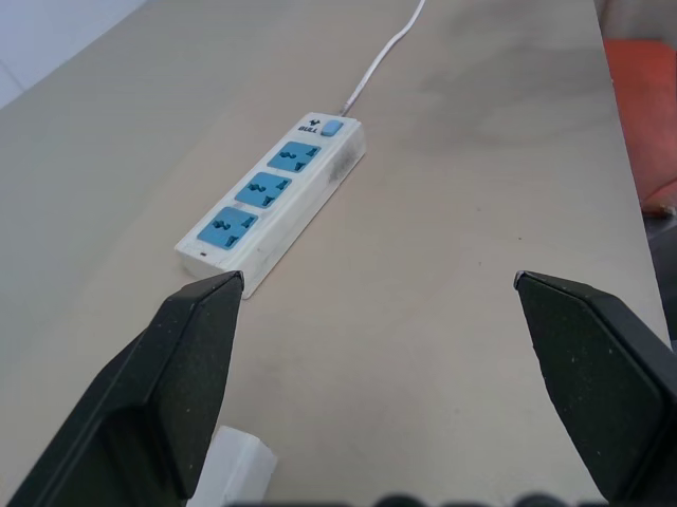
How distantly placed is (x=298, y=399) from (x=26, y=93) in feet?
2.259

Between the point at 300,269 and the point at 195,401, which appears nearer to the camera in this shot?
the point at 195,401

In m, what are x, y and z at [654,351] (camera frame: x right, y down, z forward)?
(0.049, 0.015, 0.064)

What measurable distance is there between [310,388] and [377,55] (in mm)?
390

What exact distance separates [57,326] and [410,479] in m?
0.278

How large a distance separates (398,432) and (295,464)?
0.178 feet

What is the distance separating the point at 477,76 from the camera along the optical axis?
1.330 ft

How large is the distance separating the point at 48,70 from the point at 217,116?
1.312 ft

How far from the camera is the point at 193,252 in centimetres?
28.5

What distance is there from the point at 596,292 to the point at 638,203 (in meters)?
0.248

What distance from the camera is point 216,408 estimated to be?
8.3 centimetres

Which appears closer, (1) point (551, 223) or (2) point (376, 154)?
(1) point (551, 223)

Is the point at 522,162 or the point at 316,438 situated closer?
the point at 316,438

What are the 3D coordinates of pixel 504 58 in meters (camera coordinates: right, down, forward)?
(0.167, -0.199, 0.417)

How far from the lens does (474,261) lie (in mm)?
267

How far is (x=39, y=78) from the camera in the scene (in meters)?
0.637

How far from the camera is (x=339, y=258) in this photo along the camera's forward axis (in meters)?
0.293

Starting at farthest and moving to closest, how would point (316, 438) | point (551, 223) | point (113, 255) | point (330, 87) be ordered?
point (330, 87) > point (113, 255) > point (551, 223) > point (316, 438)

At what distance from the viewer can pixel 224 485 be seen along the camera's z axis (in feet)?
0.596

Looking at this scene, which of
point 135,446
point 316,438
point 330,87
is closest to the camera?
point 135,446

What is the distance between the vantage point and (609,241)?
0.847 feet

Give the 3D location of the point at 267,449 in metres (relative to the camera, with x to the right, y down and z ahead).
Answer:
(-0.035, 0.096, 0.204)

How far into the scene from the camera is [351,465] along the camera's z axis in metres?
0.204
